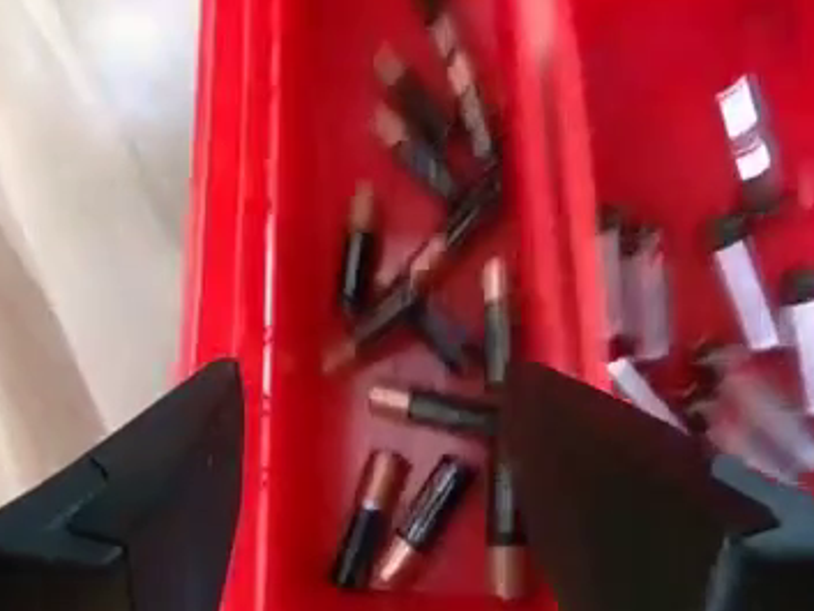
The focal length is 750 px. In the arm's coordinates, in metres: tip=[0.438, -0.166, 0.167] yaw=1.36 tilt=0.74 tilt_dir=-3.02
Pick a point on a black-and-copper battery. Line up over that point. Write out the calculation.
Black-and-copper battery: at (383, 476)
Where the gripper would land: (487, 463)
Error right in the picture ~ -0.036 m
Error up in the picture ~ -0.004 m
Picture right, in the arm's axes = (cos(yaw), sin(yaw)) = (cos(1.36), sin(1.36)) = (0.209, 0.978)
Picture up, in the arm's axes = (-sin(yaw), cos(yaw)) = (-0.978, 0.209)
Move = error right * picture right + error up * picture up = -0.036 * (0.209, 0.978) + (-0.004) * (-0.978, 0.209) = (-0.004, -0.036) m
Goal = tip + move = (0.438, -0.166) + (-0.004, -0.036) = (0.434, -0.202) m
Length of the move = sqrt((-0.004)**2 + (-0.036)**2) = 0.036 m
Lined up already (within 0.02 m)? 0.036 >= 0.02, so no
